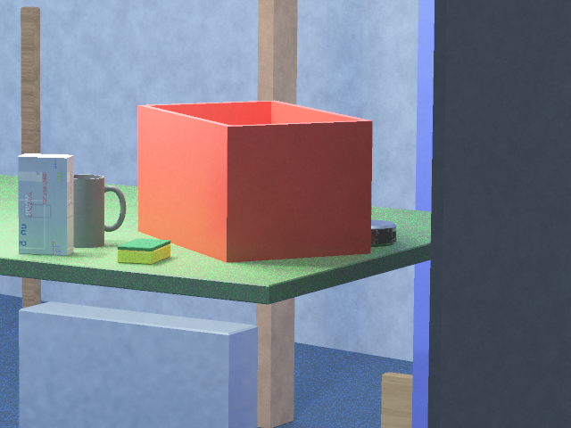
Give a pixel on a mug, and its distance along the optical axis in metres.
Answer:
[93, 210], 4.341 metres

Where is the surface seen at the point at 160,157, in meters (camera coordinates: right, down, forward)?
(-0.212, -0.096, 4.432)

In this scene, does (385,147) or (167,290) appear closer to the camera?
(167,290)

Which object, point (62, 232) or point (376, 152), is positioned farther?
point (376, 152)

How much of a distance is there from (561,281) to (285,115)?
2.101 feet

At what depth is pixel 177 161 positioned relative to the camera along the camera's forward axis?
4.37 meters

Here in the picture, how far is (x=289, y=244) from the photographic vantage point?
424.4cm

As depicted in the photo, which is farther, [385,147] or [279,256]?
[385,147]

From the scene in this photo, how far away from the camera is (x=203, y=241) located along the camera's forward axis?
168.48 inches

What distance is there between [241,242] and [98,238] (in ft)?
0.93

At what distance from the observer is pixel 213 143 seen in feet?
13.86

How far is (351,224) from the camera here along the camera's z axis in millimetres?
4288

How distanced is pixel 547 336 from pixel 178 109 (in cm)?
80.4

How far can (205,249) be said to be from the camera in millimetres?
4274

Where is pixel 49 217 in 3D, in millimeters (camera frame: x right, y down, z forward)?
(-384, 5, 4255)

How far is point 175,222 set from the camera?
4.38 m

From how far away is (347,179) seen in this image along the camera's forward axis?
14.023 ft

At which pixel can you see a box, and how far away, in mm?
(45,204), 4253 mm

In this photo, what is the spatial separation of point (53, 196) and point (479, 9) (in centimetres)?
81.9
